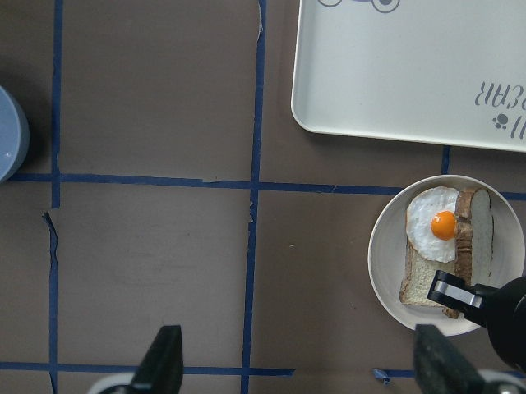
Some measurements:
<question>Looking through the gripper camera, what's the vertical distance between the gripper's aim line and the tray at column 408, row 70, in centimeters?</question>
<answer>I'd say 18.0 cm up.</answer>
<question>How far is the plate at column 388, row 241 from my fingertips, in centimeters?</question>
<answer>approx 35.0 cm</answer>
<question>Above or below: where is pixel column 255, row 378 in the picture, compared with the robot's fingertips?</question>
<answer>Pixel column 255, row 378 appears below the robot's fingertips in the picture.</answer>
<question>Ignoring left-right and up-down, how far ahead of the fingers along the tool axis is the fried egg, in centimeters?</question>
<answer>Approx. 29.8 cm.</answer>
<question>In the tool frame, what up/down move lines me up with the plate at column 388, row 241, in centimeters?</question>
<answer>Go 3.3 cm down.</answer>
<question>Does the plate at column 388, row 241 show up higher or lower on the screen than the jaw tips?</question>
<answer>In the camera image, the plate at column 388, row 241 appears higher than the jaw tips.</answer>
